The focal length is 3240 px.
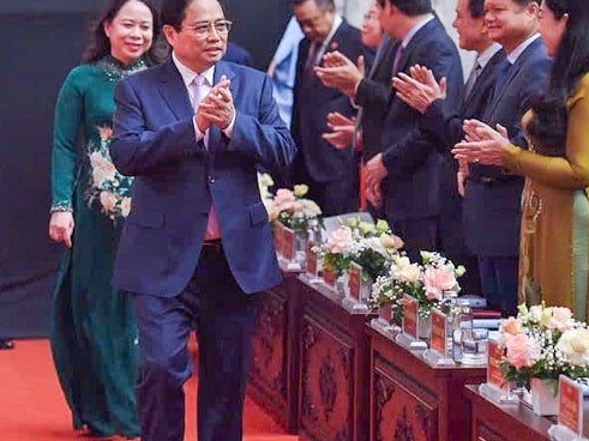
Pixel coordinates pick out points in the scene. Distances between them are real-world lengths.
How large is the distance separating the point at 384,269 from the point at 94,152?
136cm

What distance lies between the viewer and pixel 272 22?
50.5 feet

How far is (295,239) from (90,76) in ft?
4.62

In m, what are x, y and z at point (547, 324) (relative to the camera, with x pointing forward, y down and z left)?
(6.86, 0.22, -0.54)

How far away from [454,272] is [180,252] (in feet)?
2.37

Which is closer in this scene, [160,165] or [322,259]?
[160,165]

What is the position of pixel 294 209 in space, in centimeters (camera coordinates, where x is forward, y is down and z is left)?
(1188, -4, 0)

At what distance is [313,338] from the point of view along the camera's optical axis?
1068 cm

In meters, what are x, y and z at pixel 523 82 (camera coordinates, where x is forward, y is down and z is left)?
(9.58, -0.41, -0.68)

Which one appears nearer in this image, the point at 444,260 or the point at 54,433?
the point at 444,260

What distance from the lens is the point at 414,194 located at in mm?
11227

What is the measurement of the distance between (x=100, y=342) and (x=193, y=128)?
2.60 meters

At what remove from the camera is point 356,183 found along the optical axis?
50.2ft

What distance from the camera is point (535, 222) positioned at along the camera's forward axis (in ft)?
28.8

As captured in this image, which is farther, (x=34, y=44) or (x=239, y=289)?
(x=34, y=44)

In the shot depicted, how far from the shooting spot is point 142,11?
1054 centimetres

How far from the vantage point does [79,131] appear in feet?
35.4

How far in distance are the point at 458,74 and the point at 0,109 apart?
13.4 feet

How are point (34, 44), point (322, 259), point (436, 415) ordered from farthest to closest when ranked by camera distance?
point (34, 44) → point (322, 259) → point (436, 415)

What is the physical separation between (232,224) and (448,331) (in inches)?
30.0

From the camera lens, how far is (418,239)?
444 inches

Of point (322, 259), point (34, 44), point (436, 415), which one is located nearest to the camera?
point (436, 415)

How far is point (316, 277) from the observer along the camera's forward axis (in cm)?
1090
